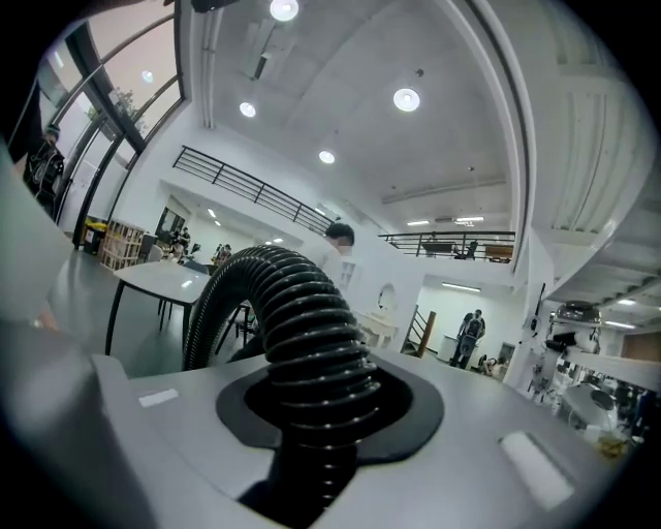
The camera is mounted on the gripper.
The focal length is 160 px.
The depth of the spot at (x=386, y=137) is 391 cm.
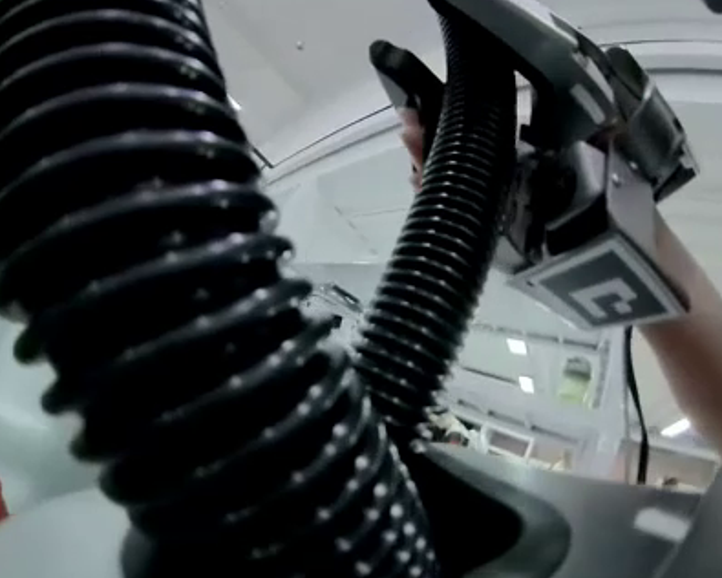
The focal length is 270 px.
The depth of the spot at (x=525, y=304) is 107 cm.
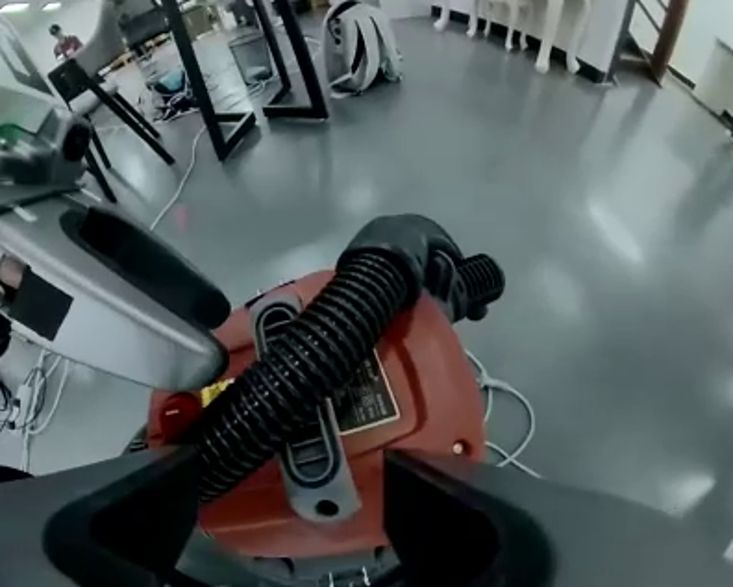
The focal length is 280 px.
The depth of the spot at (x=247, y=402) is 12 cm.
